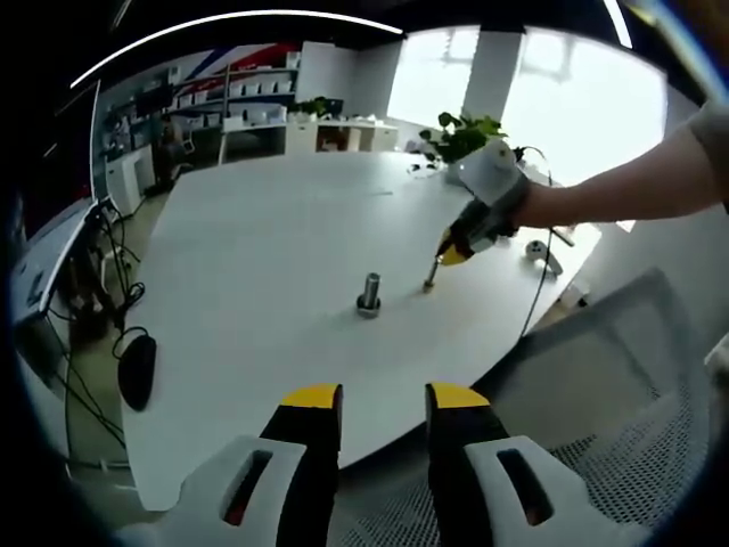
From the look of it, the counter near (251, 251) is 0.42 m from the camera.
The spot at (313, 109) is at a depth of 2.68 m.
For the spot at (553, 155) versus the spot at (317, 332), the deeper object is the spot at (553, 155).
